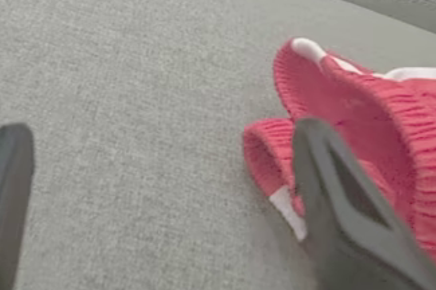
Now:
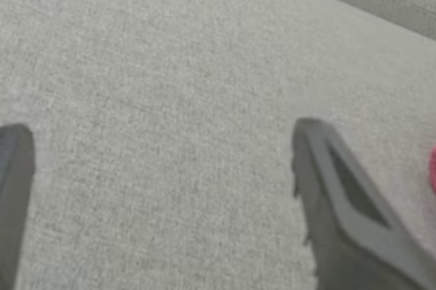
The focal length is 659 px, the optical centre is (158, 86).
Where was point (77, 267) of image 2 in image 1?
out of view
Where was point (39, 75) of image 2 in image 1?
[100, 125]
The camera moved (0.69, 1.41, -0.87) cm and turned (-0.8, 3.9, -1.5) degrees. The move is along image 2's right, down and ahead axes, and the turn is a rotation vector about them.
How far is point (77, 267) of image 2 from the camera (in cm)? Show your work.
Same point in image 1: out of view, so can't triangulate
Estimated depth ≈ 19.3 cm
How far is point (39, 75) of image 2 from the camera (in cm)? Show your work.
Same point in image 1: (100, 125)
Lens distortion: small
With the camera's turn undone = (100, 125) rotated by (0.8, -3.9, 1.5) degrees = (54, 114)
Disparity in y = 114 − 75 = 39 px
Pixels from centre = 114 − 86 = 28 px
Depth = (focal length × move down − pixels from centre × move ahead) / disparity = (659 × 1.41 − 28 × (-0.87)) / 39 = (929.19 − (-24.36)) / 39 = 953.55 / 39 = 24.4 cm
